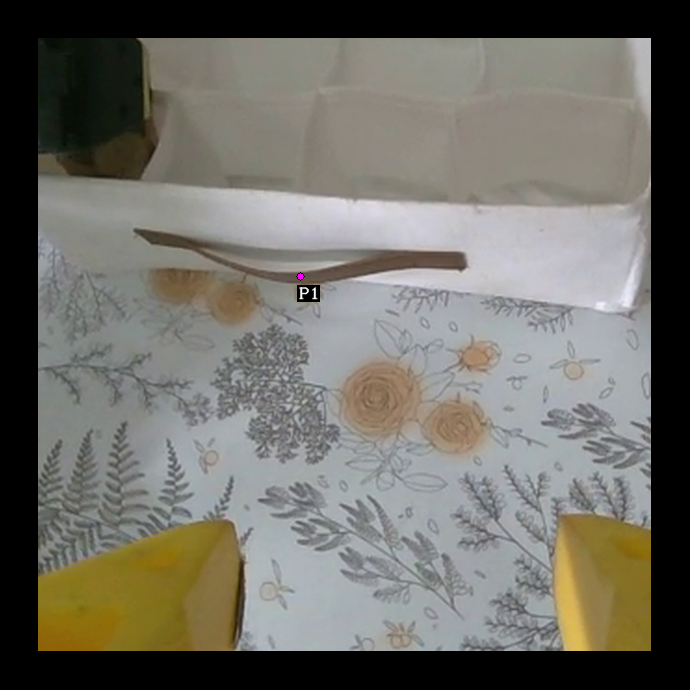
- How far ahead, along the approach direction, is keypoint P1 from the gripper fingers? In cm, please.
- About 26.0 centimetres
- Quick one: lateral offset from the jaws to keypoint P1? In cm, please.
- Left by 4.3 centimetres
